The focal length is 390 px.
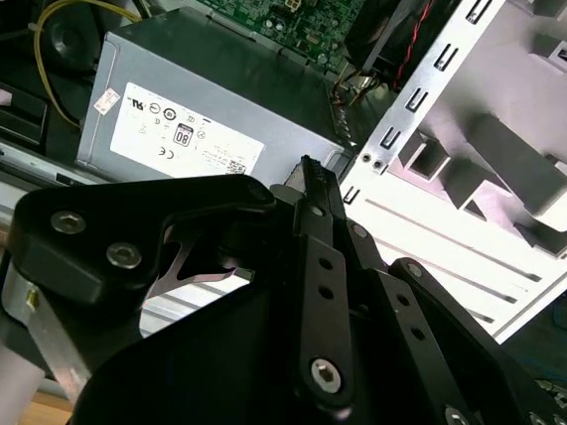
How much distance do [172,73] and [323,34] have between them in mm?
164

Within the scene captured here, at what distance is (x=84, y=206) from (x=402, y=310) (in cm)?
7.3

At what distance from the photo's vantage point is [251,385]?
65 millimetres

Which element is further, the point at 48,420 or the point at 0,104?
the point at 48,420

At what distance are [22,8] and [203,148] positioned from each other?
0.205 metres

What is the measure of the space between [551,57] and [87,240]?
0.361 metres

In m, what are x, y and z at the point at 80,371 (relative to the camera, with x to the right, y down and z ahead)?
(-0.034, 0.027, 0.066)

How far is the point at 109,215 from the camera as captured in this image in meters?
0.082

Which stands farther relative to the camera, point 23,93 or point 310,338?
point 23,93

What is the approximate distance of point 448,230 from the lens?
43.1cm

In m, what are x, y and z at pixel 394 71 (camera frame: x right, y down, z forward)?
(0.055, -0.069, 0.192)

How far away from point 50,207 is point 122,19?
0.305m

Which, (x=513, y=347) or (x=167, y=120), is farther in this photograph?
(x=513, y=347)

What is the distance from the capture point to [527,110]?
13.76 inches

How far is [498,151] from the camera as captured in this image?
31.9cm

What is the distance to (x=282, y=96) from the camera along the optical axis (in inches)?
9.28

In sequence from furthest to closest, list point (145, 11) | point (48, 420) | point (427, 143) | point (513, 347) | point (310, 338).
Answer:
1. point (513, 347)
2. point (48, 420)
3. point (427, 143)
4. point (145, 11)
5. point (310, 338)

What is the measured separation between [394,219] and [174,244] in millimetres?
362

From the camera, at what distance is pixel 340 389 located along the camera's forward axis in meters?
0.063

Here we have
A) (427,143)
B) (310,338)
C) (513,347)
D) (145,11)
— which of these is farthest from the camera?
(513,347)

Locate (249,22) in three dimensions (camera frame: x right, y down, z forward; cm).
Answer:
(-2.7, -15.2, 31.1)

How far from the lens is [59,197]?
0.263 ft

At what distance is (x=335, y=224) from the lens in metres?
0.129
